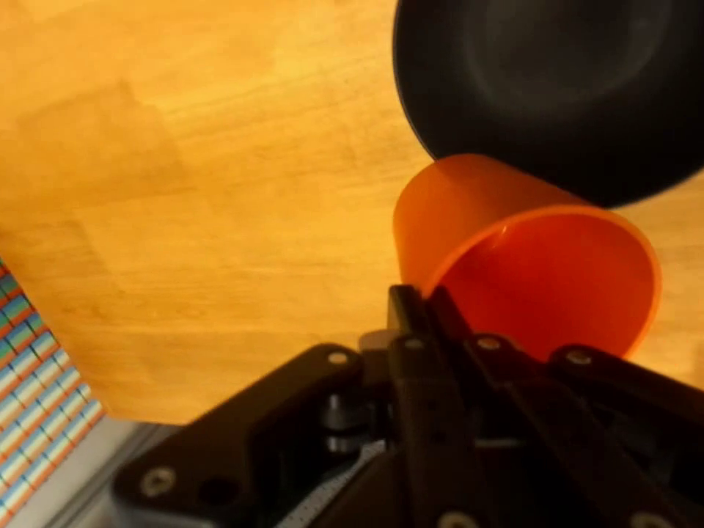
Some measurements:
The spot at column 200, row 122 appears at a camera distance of 0.415 meters.
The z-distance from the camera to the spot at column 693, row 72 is 0.285 meters.
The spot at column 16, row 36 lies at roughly 0.419 meters from the camera.
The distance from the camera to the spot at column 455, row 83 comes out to 0.323 meters.
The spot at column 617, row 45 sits 0.306 meters from the camera.
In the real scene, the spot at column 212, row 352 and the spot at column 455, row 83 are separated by 0.386 meters, point to point.
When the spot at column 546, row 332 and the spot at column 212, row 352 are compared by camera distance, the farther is the spot at column 212, row 352.
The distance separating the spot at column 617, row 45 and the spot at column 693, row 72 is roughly 0.042 meters.
